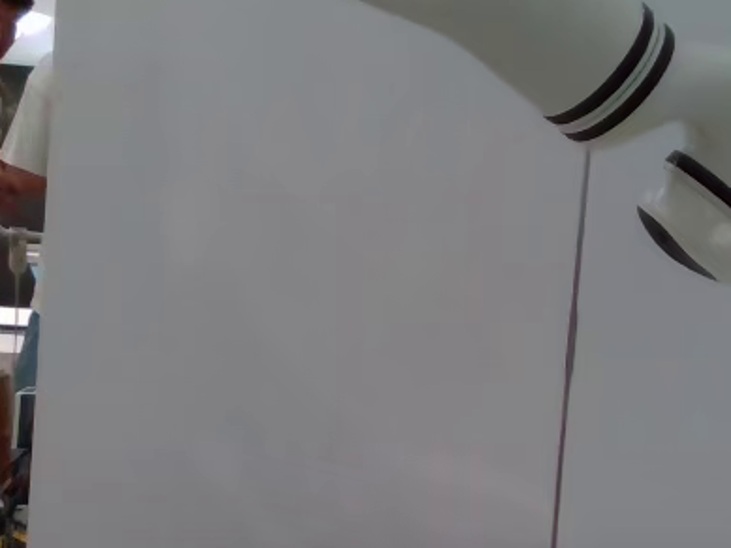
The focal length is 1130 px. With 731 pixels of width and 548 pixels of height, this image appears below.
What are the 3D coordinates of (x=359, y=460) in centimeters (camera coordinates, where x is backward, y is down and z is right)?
(-74.2, 12.3, -0.4)

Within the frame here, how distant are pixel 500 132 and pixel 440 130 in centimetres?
3.8

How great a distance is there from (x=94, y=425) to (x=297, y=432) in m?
0.134

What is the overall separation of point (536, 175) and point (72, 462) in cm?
35.8

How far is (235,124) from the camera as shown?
74.0 cm

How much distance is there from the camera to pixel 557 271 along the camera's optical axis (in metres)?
0.732

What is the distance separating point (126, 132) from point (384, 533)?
312 mm

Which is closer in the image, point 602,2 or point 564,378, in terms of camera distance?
point 602,2

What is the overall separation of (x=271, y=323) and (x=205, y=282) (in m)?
0.051

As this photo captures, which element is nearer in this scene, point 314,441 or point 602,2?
point 602,2

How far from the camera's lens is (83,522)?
0.754 meters

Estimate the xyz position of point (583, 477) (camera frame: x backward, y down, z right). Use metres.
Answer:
(-0.735, 0.132, 0.141)

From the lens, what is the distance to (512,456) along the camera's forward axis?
73.7 centimetres

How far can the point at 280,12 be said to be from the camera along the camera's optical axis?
0.737m

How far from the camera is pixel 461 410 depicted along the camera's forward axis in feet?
2.421

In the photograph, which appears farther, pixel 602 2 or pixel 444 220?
pixel 444 220

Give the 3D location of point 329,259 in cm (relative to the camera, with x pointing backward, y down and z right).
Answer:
(-73.9, -0.9, -2.3)

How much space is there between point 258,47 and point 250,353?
19.9 centimetres

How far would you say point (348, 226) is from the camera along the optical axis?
29.04 inches

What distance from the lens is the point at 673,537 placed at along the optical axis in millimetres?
735

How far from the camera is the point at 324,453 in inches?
29.25
